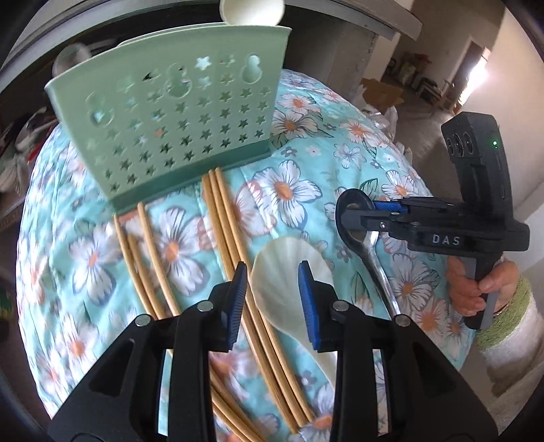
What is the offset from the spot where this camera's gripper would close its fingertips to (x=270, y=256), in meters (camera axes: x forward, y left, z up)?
(0.031, 0.002, 0.004)

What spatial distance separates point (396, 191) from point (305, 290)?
197 millimetres

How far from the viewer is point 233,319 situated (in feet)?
0.249

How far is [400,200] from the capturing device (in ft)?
0.617

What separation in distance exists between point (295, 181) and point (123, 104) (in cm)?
16.6

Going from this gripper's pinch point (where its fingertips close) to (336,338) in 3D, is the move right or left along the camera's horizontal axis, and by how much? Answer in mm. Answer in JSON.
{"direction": "right", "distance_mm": 24}

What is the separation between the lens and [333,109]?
0.988ft

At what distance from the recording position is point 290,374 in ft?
0.387

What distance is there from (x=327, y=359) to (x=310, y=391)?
3.0 centimetres

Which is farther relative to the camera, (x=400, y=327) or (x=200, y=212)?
(x=200, y=212)

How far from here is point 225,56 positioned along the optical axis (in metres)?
0.116

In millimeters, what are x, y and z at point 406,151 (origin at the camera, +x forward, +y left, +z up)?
(1246, -966, 468)

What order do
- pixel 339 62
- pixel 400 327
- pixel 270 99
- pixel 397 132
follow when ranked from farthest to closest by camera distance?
pixel 397 132 → pixel 339 62 → pixel 270 99 → pixel 400 327

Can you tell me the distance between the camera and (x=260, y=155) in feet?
0.716

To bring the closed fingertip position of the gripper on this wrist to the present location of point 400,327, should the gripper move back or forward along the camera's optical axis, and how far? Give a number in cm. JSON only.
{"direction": "back", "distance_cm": 7.0}

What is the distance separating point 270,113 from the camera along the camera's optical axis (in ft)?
0.613

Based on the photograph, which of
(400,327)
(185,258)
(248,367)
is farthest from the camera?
(185,258)

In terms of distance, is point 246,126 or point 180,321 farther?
point 246,126

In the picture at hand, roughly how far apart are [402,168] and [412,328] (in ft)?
0.825

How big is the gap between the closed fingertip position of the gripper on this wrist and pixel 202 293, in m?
0.058

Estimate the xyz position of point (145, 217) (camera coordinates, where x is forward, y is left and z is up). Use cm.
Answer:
(15.8, 11.2, -0.1)

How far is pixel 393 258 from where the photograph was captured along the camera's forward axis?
0.178 meters

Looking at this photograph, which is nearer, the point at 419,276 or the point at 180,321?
the point at 180,321

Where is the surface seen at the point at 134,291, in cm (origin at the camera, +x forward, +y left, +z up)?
(12.9, 10.9, -5.9)

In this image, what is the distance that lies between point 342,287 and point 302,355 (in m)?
0.065

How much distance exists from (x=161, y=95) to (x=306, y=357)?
8.51 inches

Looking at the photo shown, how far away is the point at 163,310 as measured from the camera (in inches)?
4.96
